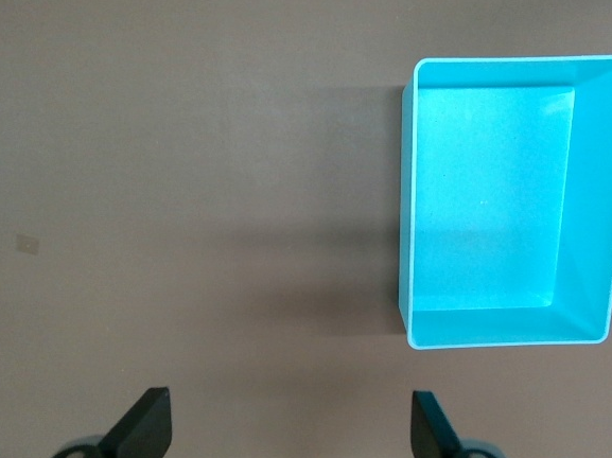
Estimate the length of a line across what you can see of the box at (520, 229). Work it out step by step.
Actual span ≈ 31.7 cm
Edge pixels: (519, 345), (523, 59)
Span in pixels = √((523 − 519)² + (345 − 59)²) = 286 px
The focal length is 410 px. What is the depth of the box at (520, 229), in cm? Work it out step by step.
Distance from the camera = focal length × actual span / span in pixels = 410 × 31.7 / 286 = 45.4 cm
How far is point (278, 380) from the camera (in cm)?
59.6
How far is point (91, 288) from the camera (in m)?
0.562
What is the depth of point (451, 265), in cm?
56.3
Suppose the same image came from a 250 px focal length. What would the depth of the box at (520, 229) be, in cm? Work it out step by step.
Distance from the camera = focal length × actual span / span in pixels = 250 × 31.7 / 286 = 27.7 cm
